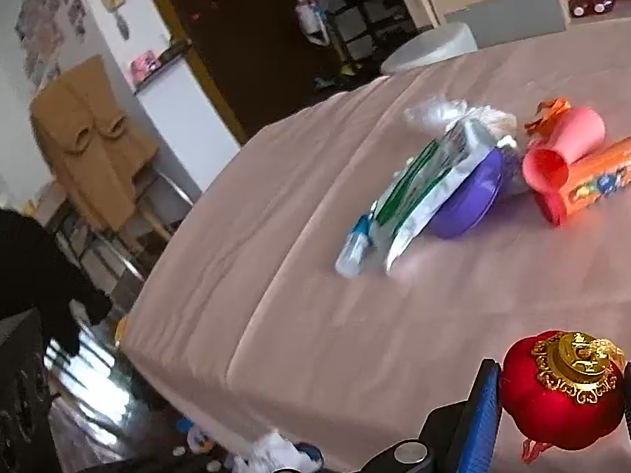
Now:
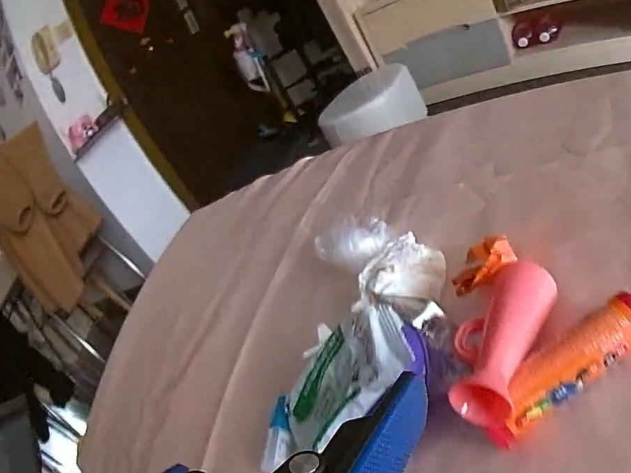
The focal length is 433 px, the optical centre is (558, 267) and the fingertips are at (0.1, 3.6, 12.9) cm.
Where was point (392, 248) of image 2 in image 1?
[474, 111]
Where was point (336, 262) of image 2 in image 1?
[424, 126]
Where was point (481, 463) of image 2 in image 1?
[535, 241]
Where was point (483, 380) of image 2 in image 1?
[551, 148]
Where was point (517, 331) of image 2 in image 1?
[575, 139]
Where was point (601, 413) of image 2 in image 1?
out of view
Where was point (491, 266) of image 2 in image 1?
[556, 109]
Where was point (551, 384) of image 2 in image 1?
[598, 172]
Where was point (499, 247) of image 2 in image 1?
[562, 100]
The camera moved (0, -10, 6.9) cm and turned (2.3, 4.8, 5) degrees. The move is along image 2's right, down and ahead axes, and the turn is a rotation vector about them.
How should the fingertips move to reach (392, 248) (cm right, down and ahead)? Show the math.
Match in image 1: (474, 111)
Lens distortion: too large to triangulate
Depth by eye ≈ 28.0 cm
Right of the camera ≈ -11.3 cm
Down from the camera ≈ -1.3 cm
From the fingertips = (right, down, depth) − fingertips = (-11.3, -1.3, 28.0) − (0.1, 3.6, 12.9) = (-11.4, -4.9, 15.1) cm
Between the fingers? no
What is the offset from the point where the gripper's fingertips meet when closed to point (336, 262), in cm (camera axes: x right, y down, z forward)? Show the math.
Match in image 1: (424, 126)
Lens distortion: too large to triangulate
Depth by eye ≈ 30.4 cm
Right of the camera ≈ -17.1 cm
Down from the camera ≈ -0.4 cm
From the fingertips = (right, down, depth) − fingertips = (-17.1, -0.4, 30.4) − (0.1, 3.6, 12.9) = (-17.2, -4.0, 17.5) cm
Between the fingers? no
